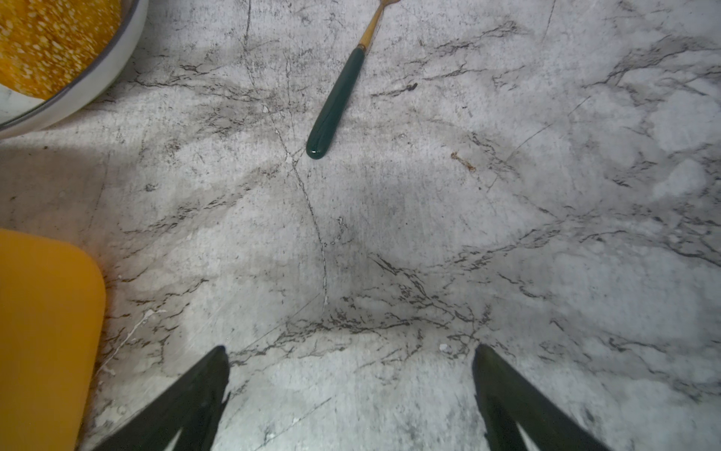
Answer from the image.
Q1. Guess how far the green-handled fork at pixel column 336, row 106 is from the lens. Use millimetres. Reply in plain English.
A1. From where the picture was taken, the green-handled fork at pixel column 336, row 106 is about 176 millimetres away.

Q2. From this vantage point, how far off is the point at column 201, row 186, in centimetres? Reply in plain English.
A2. The point at column 201, row 186 lies at roughly 17.6 centimetres from the camera.

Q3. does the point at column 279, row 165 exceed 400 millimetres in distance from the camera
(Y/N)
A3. N

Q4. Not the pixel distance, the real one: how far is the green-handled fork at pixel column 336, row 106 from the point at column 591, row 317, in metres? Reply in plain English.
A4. A straight line from the green-handled fork at pixel column 336, row 106 to the point at column 591, row 317 would be 0.202 metres long.

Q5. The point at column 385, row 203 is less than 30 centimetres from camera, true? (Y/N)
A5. Y

